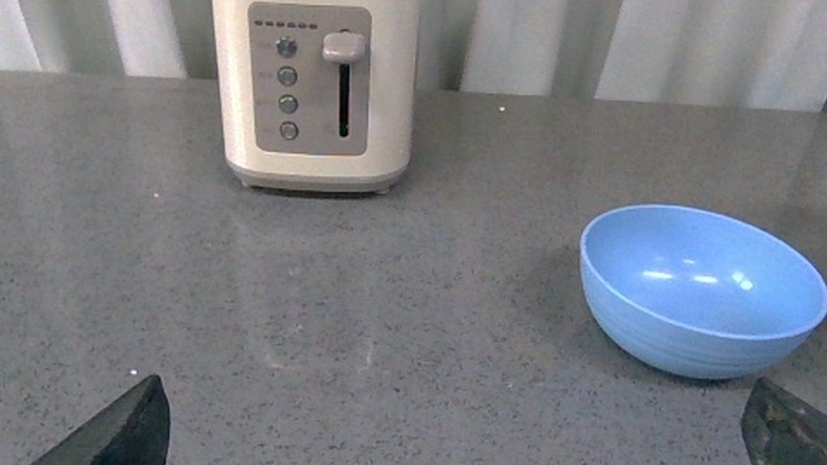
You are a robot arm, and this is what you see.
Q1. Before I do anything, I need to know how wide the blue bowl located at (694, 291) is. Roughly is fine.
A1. Approximately 12cm.

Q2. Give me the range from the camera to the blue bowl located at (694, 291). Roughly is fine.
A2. Approximately 44cm.

